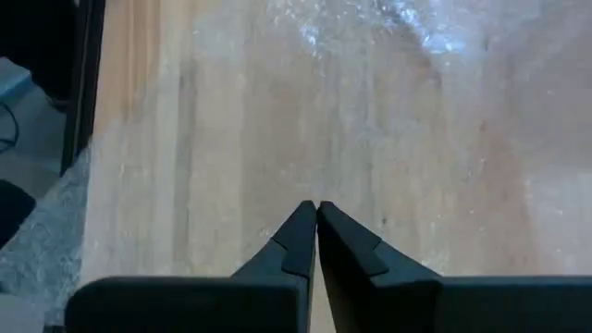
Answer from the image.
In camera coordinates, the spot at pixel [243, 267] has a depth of 6.2 cm.
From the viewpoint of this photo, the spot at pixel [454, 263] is 17.9 cm away.
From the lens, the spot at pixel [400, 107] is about 19.1 cm away.
